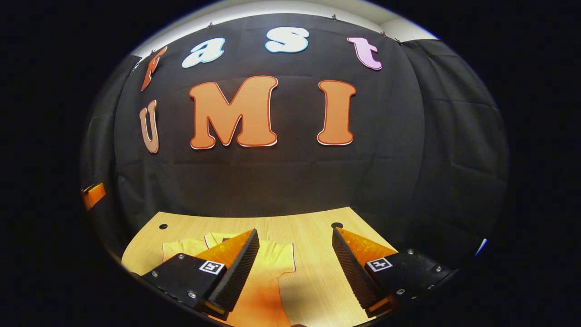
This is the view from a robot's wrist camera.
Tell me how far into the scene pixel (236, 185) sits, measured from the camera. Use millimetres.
~550 millimeters
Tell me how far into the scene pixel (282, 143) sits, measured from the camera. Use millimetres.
~514 millimeters
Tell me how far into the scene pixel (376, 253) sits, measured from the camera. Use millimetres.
~76 millimeters
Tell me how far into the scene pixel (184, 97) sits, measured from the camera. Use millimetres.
~383 millimeters
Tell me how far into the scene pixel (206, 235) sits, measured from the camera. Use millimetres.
~440 millimeters
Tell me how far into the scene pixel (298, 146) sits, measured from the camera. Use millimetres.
~527 millimeters
